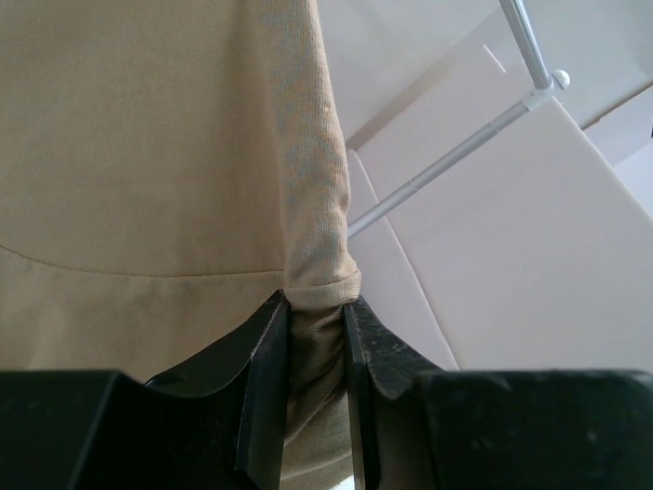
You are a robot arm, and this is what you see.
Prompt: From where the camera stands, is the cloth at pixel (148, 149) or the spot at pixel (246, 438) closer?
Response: spot at pixel (246, 438)

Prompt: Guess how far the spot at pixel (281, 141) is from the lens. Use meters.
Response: 0.131

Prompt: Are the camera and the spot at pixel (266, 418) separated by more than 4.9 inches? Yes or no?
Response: no

